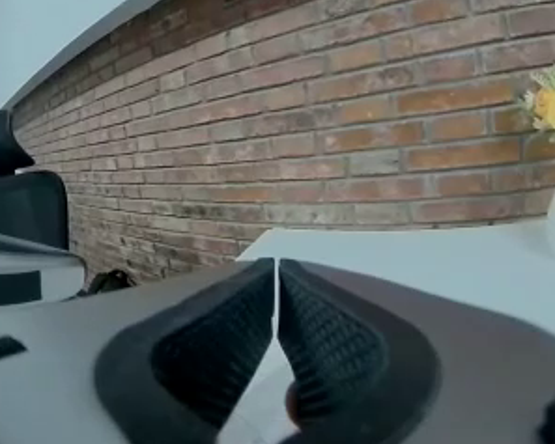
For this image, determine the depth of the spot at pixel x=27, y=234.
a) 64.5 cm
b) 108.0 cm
a
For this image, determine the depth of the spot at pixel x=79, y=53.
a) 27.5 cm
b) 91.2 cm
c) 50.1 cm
b
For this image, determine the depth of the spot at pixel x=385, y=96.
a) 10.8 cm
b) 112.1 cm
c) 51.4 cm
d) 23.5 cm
c
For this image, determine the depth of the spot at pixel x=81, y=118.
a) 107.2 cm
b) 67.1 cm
a
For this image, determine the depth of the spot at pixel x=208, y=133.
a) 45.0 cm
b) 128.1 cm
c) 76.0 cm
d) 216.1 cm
c
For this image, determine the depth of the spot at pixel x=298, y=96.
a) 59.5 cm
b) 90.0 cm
a
